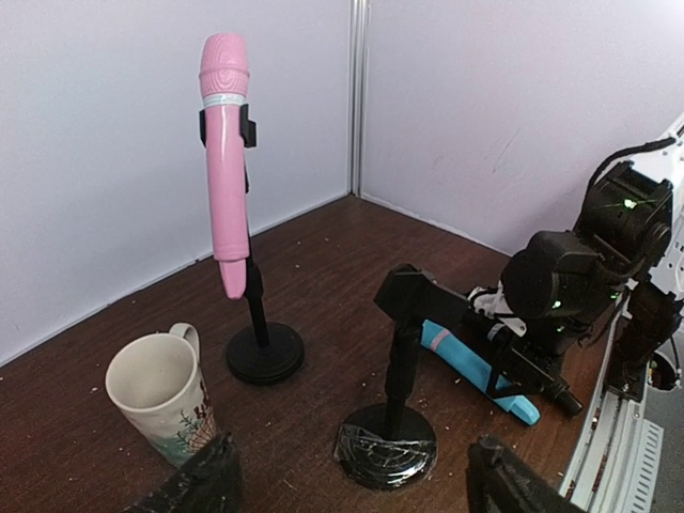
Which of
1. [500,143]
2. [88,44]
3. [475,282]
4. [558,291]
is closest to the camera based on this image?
[558,291]

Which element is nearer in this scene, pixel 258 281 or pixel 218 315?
pixel 258 281

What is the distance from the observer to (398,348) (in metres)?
0.270

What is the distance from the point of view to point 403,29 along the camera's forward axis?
0.719 meters

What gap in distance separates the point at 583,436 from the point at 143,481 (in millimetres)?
531

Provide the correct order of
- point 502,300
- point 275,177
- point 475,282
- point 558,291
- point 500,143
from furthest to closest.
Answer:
point 275,177 → point 500,143 → point 475,282 → point 502,300 → point 558,291

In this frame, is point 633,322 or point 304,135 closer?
point 633,322

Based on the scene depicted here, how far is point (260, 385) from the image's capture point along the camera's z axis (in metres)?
0.437

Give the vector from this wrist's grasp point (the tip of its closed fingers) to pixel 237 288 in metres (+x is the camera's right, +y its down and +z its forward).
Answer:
(-0.099, -0.035, 0.208)

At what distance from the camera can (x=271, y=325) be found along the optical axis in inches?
20.17

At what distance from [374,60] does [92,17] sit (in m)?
0.654

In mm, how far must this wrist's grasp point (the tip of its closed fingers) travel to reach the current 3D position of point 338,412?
339

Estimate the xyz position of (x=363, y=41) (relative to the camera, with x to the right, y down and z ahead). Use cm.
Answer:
(3.3, -57.4, 79.1)

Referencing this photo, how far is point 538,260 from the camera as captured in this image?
0.249m

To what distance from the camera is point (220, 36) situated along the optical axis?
9.80 inches

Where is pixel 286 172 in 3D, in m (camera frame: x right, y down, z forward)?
(-0.150, -0.221, 0.813)

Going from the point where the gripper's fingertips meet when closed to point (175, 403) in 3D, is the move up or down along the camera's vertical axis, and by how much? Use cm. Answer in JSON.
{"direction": "down", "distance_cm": 6.0}

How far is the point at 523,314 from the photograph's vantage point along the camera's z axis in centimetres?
26.4

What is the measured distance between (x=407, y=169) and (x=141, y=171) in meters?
0.622

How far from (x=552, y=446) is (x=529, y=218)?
0.510 meters

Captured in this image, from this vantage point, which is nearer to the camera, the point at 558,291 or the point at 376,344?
the point at 558,291

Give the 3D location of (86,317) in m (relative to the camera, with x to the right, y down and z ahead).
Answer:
(-0.477, 0.091, 0.523)

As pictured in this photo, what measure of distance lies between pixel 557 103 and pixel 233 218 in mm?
643

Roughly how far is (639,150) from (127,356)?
532 millimetres

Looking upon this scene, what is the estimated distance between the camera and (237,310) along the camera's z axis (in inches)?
22.08

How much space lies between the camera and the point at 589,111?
538 mm

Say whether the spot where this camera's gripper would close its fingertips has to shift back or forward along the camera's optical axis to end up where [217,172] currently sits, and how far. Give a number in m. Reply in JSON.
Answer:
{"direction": "forward", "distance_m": 0.184}
